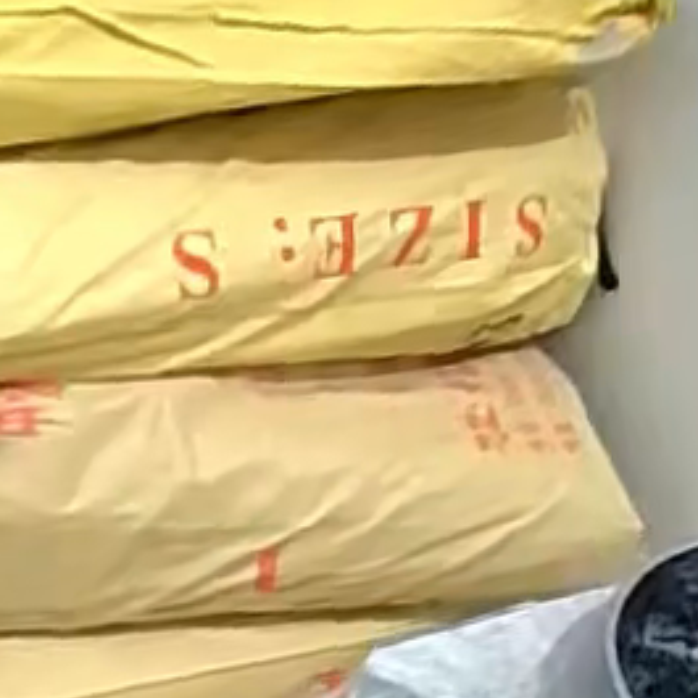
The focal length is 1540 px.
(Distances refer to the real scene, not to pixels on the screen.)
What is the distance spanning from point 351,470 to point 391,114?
0.275 m

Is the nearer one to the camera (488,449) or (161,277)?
(161,277)

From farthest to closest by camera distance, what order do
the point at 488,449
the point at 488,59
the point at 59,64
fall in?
the point at 488,449 → the point at 488,59 → the point at 59,64

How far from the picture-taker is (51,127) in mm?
1075

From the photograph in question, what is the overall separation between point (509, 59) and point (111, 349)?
14.27 inches

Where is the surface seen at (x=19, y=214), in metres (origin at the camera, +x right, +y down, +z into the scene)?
(-0.224, -0.090, 1.088)

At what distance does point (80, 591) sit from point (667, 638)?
767 millimetres

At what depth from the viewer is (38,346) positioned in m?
1.045

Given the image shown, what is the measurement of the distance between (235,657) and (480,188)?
0.417 metres

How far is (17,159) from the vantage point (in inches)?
42.77

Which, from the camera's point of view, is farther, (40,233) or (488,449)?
(488,449)

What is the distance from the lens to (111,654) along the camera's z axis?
1.186 metres

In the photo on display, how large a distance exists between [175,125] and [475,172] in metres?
0.239

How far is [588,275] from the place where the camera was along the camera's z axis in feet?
4.428

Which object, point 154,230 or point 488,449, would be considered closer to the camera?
point 154,230

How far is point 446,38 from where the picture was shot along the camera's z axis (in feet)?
3.672

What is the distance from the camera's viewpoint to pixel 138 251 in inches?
42.86

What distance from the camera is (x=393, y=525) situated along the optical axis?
1211 mm

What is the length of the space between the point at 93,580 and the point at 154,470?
0.103 m

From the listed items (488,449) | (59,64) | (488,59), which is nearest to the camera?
(59,64)

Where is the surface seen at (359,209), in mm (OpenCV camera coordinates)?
(9, -104, 1175)

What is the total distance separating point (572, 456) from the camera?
1305mm

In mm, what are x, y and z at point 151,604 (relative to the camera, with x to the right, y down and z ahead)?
(-150, 194, 1172)
